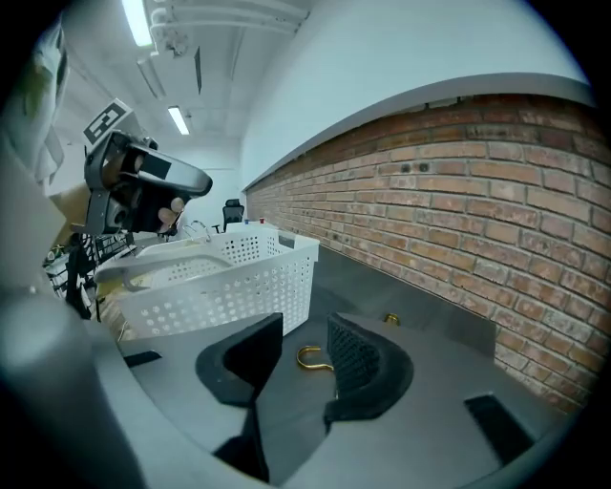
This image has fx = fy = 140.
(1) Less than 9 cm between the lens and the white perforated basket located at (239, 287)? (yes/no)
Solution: No.
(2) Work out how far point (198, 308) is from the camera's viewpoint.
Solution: 15.8 cm.
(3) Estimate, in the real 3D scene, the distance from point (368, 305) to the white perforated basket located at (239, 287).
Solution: 38.1 cm.
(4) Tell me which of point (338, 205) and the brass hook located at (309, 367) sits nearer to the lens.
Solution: The brass hook located at (309, 367).
